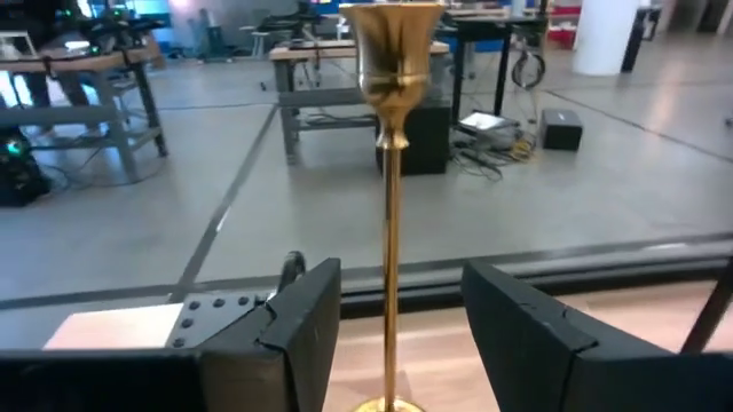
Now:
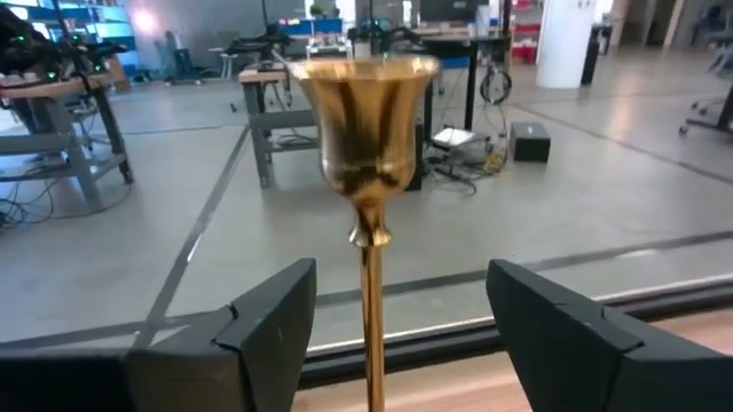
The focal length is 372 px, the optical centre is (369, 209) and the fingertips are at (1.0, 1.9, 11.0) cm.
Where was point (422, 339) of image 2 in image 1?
[442, 285]
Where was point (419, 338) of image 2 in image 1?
[439, 284]
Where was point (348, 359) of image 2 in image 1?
[370, 298]
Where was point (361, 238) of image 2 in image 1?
[385, 141]
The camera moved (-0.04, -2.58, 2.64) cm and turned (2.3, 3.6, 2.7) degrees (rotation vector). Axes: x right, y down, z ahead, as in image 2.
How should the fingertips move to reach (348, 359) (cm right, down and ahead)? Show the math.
Same point in image 1: (370, 298)
Lens distortion: small
With the camera's turn undone = (370, 298) rotated by (-2.3, -3.6, -2.7) degrees = (351, 314)
Shift in y = 314 − 359 = -45 px
Pixels from centre = 314 − 209 = 105 px
Depth = (focal length × move down − pixels from centre × move ahead) ÷ shift = (372 × (-2.58) − 105 × 2.64) ÷ (-45) = (-959.76 − 277.2) ÷ (-45) = -1236.96 ÷ (-45) = 27.5 cm
Right of the camera = (x − centre x) × depth ÷ focal length = (348 − 369) × 27.5 ÷ 372 = -1.6 cm
Down from the camera = (y − centre y) × depth ÷ focal length = (359 − 209) × 27.5 ÷ 372 = 11.1 cm
From the fingertips = (right, down, depth) − fingertips = (-1.6, 11.1, 27.5) − (1.0, 1.9, 11.0) = (-2.6, 9.2, 16.5) cm
Between the fingers? no
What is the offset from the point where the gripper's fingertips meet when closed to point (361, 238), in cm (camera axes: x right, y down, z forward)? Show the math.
Same point in image 1: (385, 141)
Lens distortion: small
With the camera's turn undone = (385, 141) rotated by (-2.3, -3.6, -2.7) degrees = (359, 156)
Shift in y = 156 − 238 = -82 px
Pixels from centre = 156 − 209 = -53 px
Depth = (focal length × move down − pixels from centre × move ahead) ÷ shift = (372 × (-2.58) − (-53) × 2.64) ÷ (-82) = (-959.76 − (-139.92)) ÷ (-82) = -819.84 ÷ (-82) = 10.0 cm
Right of the camera = (x − centre x) × depth ÷ focal length = (361 − 369) × 10.0 ÷ 372 = -0.2 cm
Down from the camera = (y − centre y) × depth ÷ focal length = (238 − 209) × 10.0 ÷ 372 = 0.8 cm
From the fingertips = (right, down, depth) − fingertips = (-0.2, 0.8, 10.0) − (1.0, 1.9, 11.0) = (-1.2, -1.1, -1.0) cm
Between the fingers? maybe
